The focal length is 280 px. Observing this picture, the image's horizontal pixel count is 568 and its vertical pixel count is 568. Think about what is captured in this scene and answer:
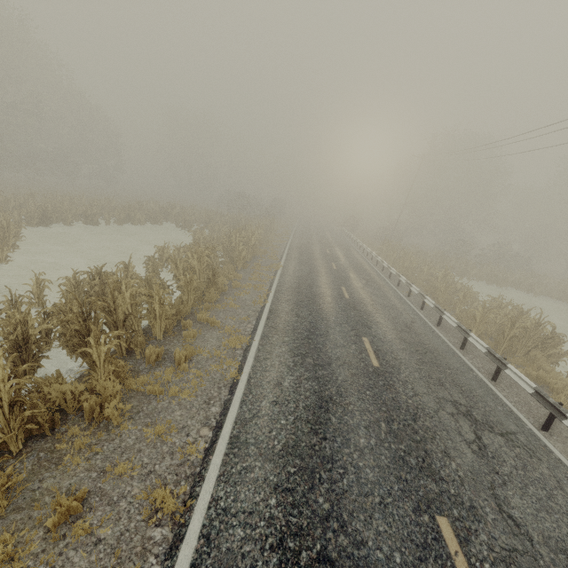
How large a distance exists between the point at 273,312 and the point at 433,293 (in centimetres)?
1266

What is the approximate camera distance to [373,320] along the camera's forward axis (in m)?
11.6

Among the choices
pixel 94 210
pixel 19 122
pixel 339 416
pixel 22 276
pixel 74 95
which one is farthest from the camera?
pixel 74 95

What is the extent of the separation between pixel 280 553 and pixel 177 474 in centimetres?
198

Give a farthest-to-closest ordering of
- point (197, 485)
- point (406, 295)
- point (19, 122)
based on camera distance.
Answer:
point (19, 122) → point (406, 295) → point (197, 485)

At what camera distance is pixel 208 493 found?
429 centimetres

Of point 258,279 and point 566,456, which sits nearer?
point 566,456

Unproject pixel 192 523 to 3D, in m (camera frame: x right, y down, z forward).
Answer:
(-1.26, 3.27, 3.88)

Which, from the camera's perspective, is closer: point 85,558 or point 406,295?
point 85,558

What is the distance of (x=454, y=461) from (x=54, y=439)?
287 inches

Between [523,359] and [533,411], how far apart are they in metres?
3.64

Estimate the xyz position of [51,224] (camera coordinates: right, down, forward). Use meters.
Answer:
(-16.11, -4.16, 19.72)

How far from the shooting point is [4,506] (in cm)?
355

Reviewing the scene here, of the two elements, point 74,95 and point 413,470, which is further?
point 74,95

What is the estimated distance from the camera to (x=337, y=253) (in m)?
25.5

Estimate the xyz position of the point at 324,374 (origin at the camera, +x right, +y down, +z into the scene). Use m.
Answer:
(1.07, 2.39, 7.54)

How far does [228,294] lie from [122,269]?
14.0 feet

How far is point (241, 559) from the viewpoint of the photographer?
11.7 ft

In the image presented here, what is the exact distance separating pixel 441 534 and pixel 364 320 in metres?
7.69

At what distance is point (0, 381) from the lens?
414cm

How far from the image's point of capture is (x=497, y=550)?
13.4 ft
